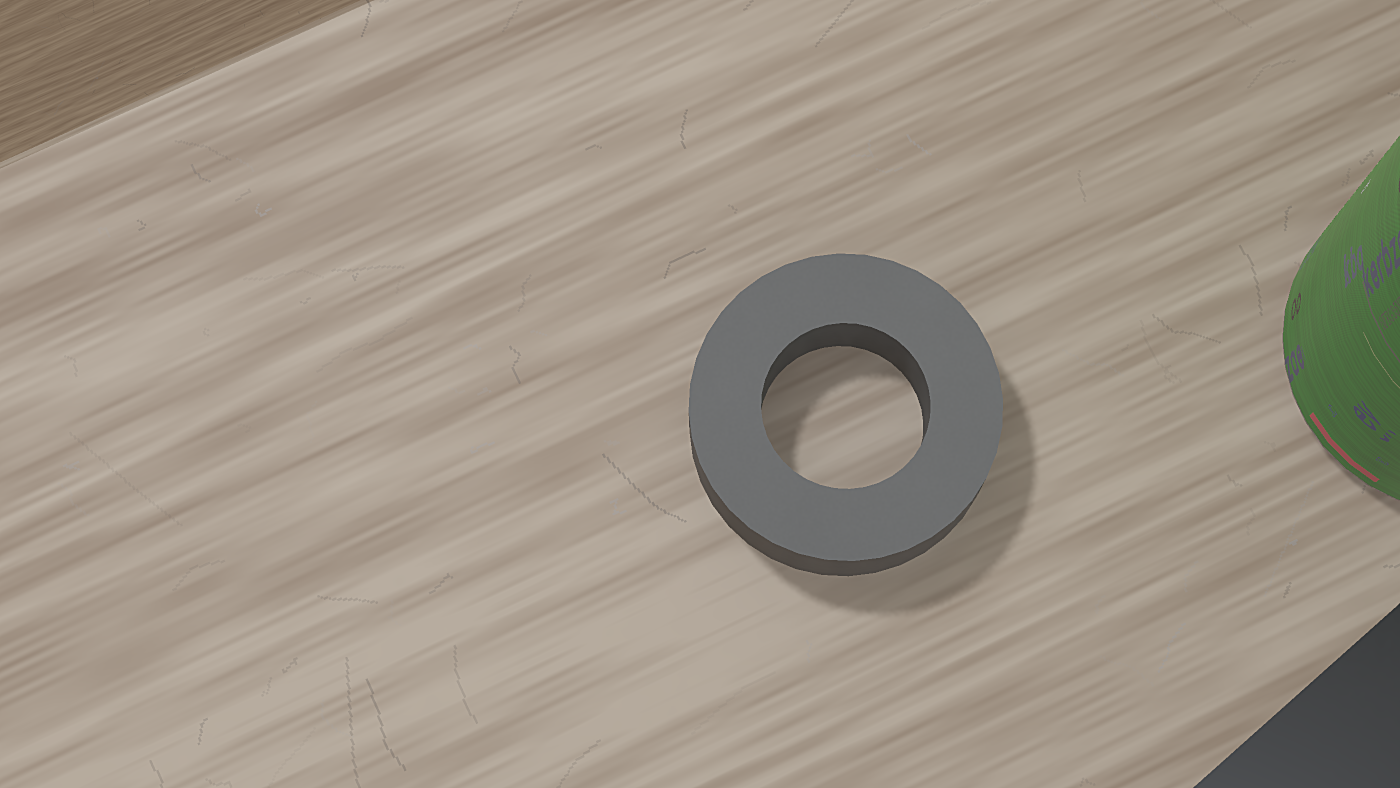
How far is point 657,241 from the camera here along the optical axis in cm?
54.9

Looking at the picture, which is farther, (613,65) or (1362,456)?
(613,65)

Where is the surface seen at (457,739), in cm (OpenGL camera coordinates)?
(-4.6, -6.6, -52.8)

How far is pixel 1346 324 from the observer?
489mm

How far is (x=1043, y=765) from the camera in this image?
526 mm

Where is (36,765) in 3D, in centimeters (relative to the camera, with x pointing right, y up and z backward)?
(-12.6, -7.1, -52.7)

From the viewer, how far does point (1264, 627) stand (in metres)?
0.532

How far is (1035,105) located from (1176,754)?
5.18 inches

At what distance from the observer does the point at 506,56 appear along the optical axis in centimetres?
55.7

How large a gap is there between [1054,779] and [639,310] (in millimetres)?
121

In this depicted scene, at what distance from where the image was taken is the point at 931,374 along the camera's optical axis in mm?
523

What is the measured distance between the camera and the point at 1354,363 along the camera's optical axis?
19.38 inches

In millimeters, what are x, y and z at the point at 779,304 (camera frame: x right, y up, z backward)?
(15, 17, -526)

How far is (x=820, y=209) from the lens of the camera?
21.66 inches

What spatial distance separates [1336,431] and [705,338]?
0.394ft

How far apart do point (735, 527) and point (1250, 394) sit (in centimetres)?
10.5

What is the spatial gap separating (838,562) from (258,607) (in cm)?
11.2

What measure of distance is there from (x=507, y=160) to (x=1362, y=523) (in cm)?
18.2

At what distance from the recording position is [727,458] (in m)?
0.520
